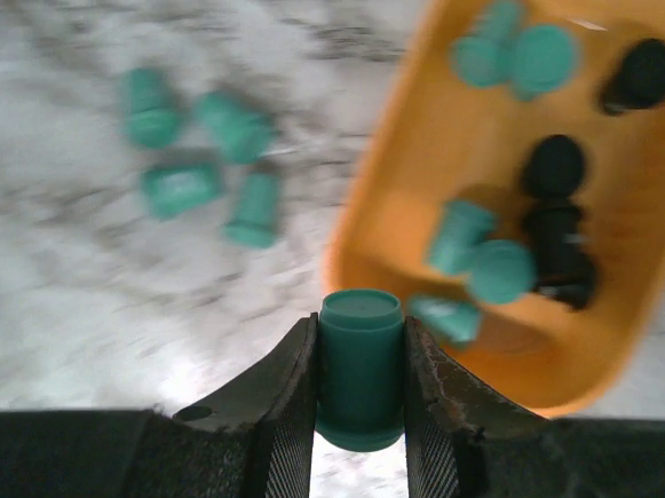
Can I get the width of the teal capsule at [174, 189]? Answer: The physical width of the teal capsule at [174, 189] comes out to 27 millimeters.
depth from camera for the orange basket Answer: As far as I can tell, the orange basket is 286 millimeters from the camera.
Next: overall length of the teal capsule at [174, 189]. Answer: The longest side of the teal capsule at [174, 189] is approximately 45 millimeters.
